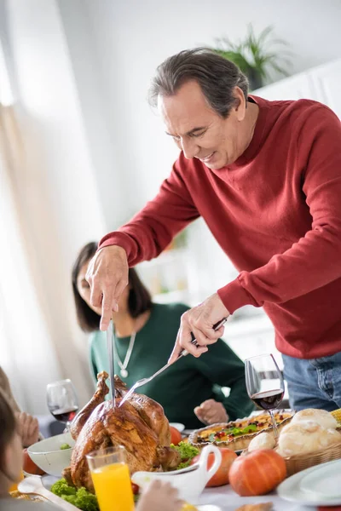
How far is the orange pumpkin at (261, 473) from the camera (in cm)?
104.9
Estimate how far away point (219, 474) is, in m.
1.173
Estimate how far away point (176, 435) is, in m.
1.506
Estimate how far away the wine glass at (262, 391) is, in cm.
129.7
